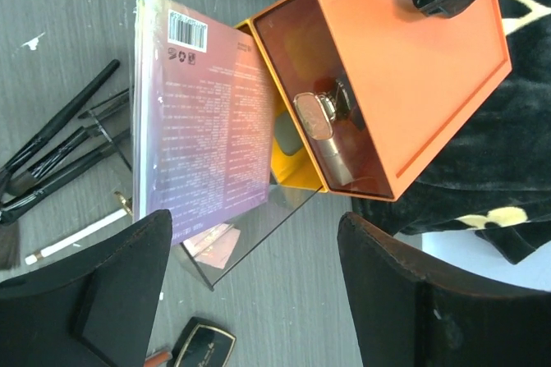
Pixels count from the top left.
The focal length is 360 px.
**Dragging the orange box seen at [416, 80] to the right in the image: away from the centre or toward the centre?**
away from the centre

**From the camera's view, which side of the white pencil seen at [75, 236] should you push, right or left, to slide it away from the shiny pink palette seen at [199, 129]?**
right

**Dragging both straight at the camera, does the white pencil seen at [75, 236] reach it after the shiny pink palette seen at [199, 129]?**
yes

**When rendering a z-buffer whose values increase with distance from the camera, which has the smaller value, the black compact seen at [203, 342] or the shiny pink palette seen at [199, 129]?**
the shiny pink palette

**Reading this photo right to left, which comes first, the white pencil seen at [75, 236] or the black compact seen at [203, 342]?**
the black compact

